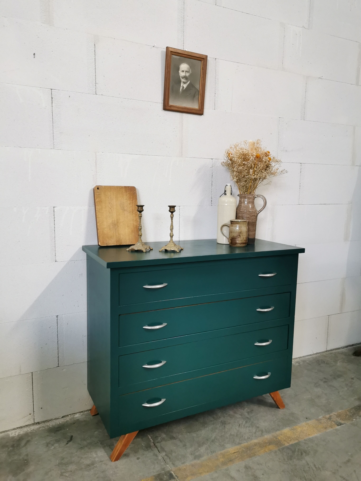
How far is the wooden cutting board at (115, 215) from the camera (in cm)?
175.2
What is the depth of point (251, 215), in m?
1.85
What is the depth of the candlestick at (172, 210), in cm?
164.8
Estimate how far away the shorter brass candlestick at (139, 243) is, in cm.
163.4
